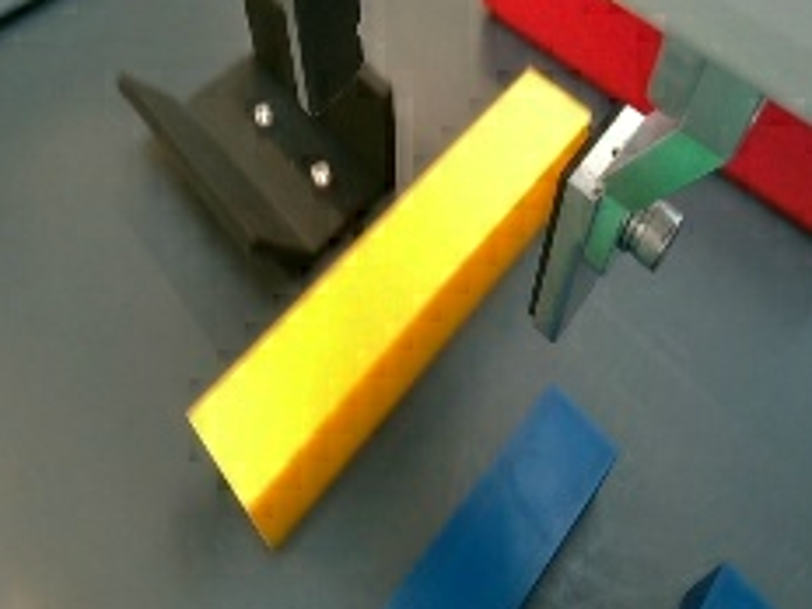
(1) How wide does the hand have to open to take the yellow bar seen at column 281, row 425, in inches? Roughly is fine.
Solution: 2 inches.
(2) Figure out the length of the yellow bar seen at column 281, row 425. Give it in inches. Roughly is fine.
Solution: 8 inches.
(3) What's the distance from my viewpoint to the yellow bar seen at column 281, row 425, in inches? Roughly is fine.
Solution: 8 inches.
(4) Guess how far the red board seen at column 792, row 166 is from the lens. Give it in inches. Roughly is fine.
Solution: 10 inches.
